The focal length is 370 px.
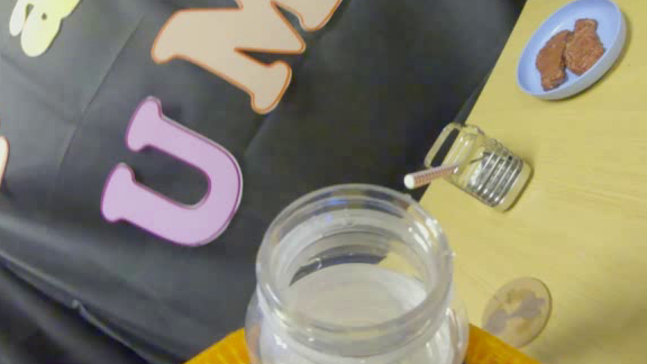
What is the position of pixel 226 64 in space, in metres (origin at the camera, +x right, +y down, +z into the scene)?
(-0.204, -0.274, 0.707)

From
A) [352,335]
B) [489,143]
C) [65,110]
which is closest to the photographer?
[352,335]

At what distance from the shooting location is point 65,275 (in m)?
0.71

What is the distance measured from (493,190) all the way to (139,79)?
0.72 meters

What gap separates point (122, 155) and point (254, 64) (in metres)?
0.36

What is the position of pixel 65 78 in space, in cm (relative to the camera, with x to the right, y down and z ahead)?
(-61.8, -27.4, 68.1)

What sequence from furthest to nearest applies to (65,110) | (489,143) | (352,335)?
(65,110), (489,143), (352,335)

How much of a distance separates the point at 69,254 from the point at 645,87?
110.5cm

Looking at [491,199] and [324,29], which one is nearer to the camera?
[491,199]

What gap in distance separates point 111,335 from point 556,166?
939mm

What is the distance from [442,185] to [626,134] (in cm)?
32.5

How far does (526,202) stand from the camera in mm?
374

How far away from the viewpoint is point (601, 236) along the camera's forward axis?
0.26 metres

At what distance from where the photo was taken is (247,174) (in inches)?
29.32

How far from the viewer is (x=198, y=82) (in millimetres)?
710

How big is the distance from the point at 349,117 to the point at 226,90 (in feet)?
0.86

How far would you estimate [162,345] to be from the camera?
73.3cm

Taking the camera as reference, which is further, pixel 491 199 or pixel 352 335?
pixel 491 199

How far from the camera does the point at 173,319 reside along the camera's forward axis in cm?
75.5

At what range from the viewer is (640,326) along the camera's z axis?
0.17m

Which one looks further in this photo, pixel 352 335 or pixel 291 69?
pixel 291 69

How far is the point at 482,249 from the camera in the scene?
1.304 ft

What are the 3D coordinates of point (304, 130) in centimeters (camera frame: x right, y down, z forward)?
(-3.9, -11.8, 73.9)
